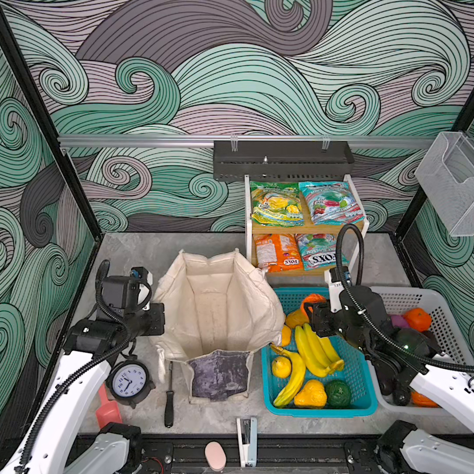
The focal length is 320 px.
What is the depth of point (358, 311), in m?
0.526
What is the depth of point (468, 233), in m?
0.855
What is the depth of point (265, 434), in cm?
79.8
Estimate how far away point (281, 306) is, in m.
0.771
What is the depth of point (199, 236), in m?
1.238
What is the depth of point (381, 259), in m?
1.161
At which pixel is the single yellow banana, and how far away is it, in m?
(298, 371), 0.832 m
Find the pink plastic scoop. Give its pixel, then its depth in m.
(108, 412), 0.817 m
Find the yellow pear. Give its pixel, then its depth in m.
(314, 396), 0.790 m
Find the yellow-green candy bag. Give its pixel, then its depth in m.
(273, 204), 0.787 m
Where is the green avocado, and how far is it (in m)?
(337, 392), 0.800 m
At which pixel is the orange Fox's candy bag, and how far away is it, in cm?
(277, 253), 92.5 cm
